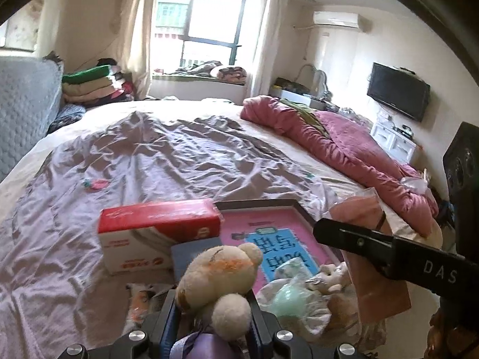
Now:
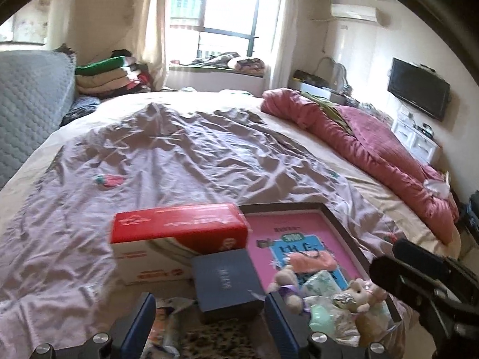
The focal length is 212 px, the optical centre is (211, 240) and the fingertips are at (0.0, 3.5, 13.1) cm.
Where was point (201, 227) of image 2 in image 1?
[179, 218]
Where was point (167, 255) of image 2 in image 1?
[149, 245]
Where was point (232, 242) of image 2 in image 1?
[206, 231]
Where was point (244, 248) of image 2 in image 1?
[217, 236]
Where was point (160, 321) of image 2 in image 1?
[143, 302]
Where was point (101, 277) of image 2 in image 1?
[88, 268]
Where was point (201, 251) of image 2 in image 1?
[179, 240]
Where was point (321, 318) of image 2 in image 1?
[291, 296]
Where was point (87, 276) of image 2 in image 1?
[75, 268]
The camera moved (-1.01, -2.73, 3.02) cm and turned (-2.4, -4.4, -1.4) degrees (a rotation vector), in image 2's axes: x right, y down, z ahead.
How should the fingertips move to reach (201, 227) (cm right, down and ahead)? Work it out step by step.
Match in image 1: (179, 218)
Lens distortion: small
Corrected for the turn = (179, 218) rotated by (2.4, 4.4, 1.4) degrees = (196, 209)
Shift in y = 209 - 227 = -18 px
Pixels from centre = 209 - 240 = -31 px
Depth = (focal length · move down - pixels from centre · move ahead) / shift = (212 · (-2.73) - (-31) · 3.02) / (-18) = (-578.76 - (-93.62)) / (-18) = -485.14 / (-18) = 27.0 cm
Right of the camera = (x - centre x) · depth / focal length = (201 - 211) · 27.0 / 212 = -1.3 cm
Down from the camera = (y - centre y) · depth / focal length = (227 - 240) · 27.0 / 212 = -1.7 cm
From the fingertips = (right, down, depth) - fingertips = (-1.3, -1.7, 27.0) - (0.0, 3.5, 13.1) = (-1.3, -5.2, 13.9) cm
Would closing now pinch that exact spot? no
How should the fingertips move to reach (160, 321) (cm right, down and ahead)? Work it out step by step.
Match in image 1: (143, 302)
Lens distortion: small
Corrected for the turn = (143, 302) rotated by (2.4, 4.4, 1.4) degrees = (160, 290)
Shift in y = 290 - 321 = -31 px
Pixels from centre = 290 - 240 = 50 px
Depth = (focal length · move down - pixels from centre · move ahead) / shift = (212 · (-2.73) - 50 · 3.02) / (-31) = (-578.76 - 151) / (-31) = -729.76 / (-31) = 23.5 cm
Right of the camera ≈ -6.1 cm
Down from the camera ≈ 9.6 cm
From the fingertips = (right, down, depth) - fingertips = (-6.1, 9.6, 23.5) - (0.0, 3.5, 13.1) = (-6.1, 6.1, 10.4) cm
Would closing now pinch that exact spot? no
